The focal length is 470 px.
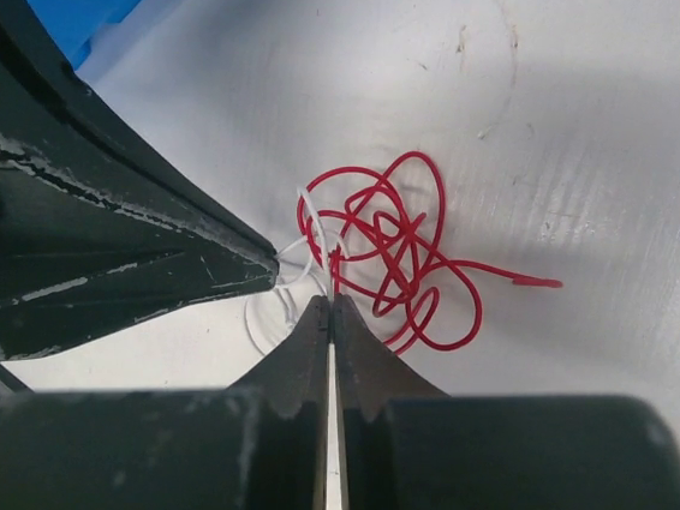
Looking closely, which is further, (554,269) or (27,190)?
(554,269)

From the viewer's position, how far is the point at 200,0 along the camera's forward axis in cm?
20.7

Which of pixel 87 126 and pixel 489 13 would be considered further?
pixel 489 13

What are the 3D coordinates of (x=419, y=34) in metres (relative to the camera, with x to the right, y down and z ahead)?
(0.027, -0.074, 0.155)

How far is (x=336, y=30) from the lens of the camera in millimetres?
172

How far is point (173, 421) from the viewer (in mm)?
32

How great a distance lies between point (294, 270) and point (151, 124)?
111 mm

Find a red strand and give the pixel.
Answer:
(333, 265)

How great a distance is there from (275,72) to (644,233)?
0.465ft

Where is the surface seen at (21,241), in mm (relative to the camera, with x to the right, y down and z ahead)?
(-81, -3, 118)

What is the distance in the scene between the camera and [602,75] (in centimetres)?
12.9

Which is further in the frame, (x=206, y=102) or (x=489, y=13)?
(x=206, y=102)

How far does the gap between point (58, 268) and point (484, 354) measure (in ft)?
0.420

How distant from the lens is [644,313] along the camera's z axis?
0.418 ft

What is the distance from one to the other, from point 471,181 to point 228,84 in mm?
116

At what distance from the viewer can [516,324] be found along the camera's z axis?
0.145m

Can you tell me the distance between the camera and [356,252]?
173 mm

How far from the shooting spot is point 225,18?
0.200m
